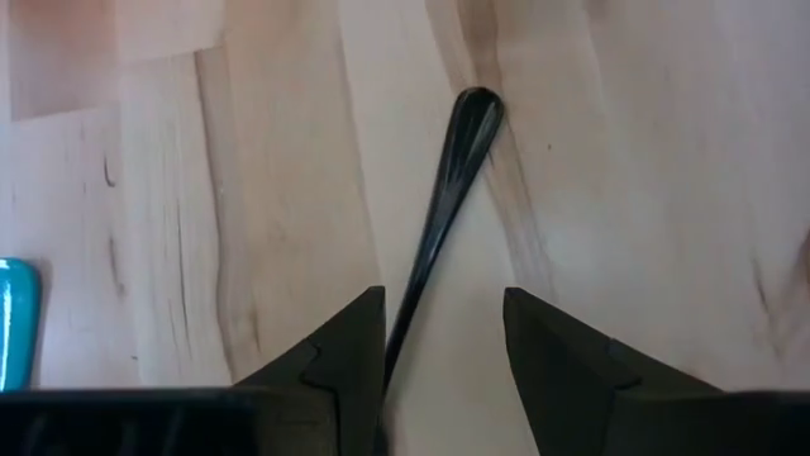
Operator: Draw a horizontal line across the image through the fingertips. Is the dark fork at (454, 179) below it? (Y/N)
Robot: N.
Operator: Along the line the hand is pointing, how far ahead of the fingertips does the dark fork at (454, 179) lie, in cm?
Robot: Roughly 3.7 centimetres.
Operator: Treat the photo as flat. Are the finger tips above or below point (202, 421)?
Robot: Above.
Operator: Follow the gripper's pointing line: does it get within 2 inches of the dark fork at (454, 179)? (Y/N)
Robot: Y.
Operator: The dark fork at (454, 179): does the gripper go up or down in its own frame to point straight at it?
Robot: Up.
